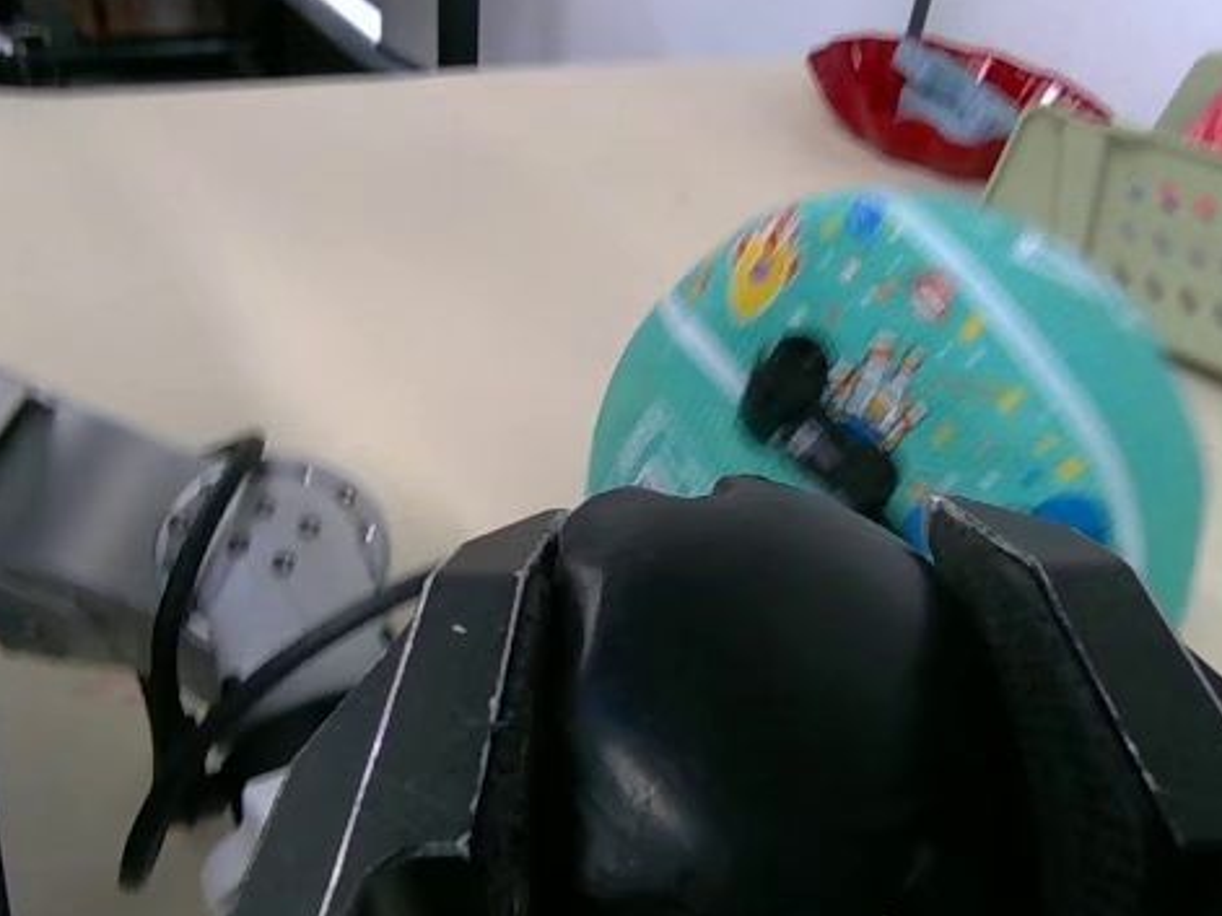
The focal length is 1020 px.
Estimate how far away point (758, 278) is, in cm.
26.5
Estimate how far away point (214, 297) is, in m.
0.481
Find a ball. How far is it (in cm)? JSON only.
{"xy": [927, 367], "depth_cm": 23.3}
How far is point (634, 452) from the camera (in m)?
0.268
